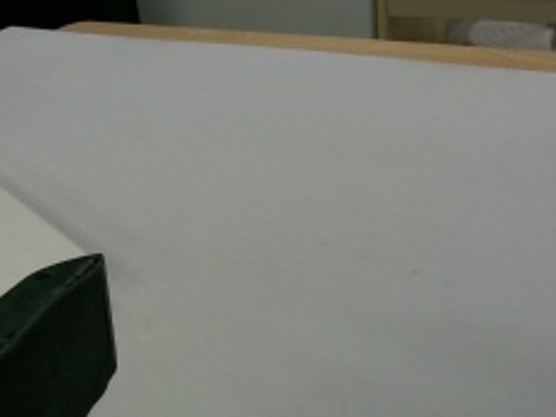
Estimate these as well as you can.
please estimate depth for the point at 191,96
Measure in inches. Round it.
17 in

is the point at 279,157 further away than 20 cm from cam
yes

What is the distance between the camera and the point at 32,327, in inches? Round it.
3 in

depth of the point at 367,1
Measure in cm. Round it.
149 cm

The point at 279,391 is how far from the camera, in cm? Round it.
19 cm

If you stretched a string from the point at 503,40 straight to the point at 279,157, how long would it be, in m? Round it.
1.68 m

